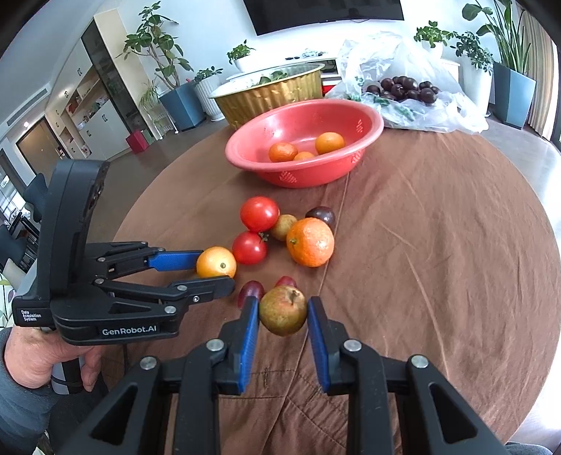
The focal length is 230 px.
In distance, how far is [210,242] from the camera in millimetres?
244

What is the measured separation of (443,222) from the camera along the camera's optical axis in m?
0.18

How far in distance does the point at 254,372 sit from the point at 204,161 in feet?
1.22

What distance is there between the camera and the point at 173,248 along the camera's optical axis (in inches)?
10.17

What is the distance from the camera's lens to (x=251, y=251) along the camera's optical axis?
0.628 ft

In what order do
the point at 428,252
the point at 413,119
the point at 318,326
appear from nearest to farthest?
the point at 318,326 → the point at 428,252 → the point at 413,119

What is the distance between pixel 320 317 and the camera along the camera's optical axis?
97 millimetres

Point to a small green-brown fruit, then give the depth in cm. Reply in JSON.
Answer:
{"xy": [282, 310], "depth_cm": 10.7}

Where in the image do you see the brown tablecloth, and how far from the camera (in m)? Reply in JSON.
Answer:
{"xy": [447, 256], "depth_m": 0.155}

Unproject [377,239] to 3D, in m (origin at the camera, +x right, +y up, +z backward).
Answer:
(0.087, -0.010, -0.189)

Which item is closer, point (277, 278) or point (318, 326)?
point (318, 326)

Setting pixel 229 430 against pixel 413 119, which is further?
pixel 413 119

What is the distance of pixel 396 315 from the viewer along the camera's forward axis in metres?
0.14

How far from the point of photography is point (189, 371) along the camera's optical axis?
0.06m

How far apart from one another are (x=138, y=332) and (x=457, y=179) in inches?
13.26

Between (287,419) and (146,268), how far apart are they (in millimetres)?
173

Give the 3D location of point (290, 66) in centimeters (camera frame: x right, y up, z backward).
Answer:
(2.3, 40.1, -45.7)

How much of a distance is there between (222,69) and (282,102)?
7.063ft

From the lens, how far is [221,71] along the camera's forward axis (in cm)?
186.9
